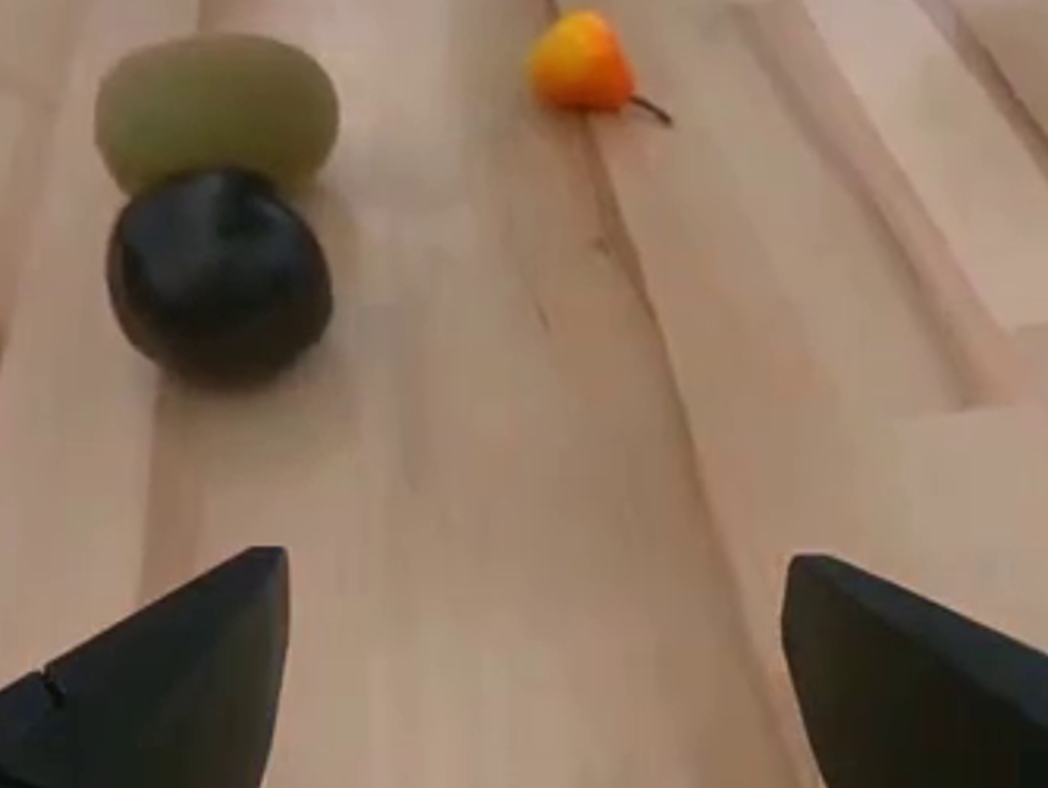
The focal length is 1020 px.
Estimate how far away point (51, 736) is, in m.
0.065
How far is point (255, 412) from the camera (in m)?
0.272
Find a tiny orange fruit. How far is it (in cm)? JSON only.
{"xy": [582, 61], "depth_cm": 33.2}
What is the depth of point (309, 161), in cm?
30.9
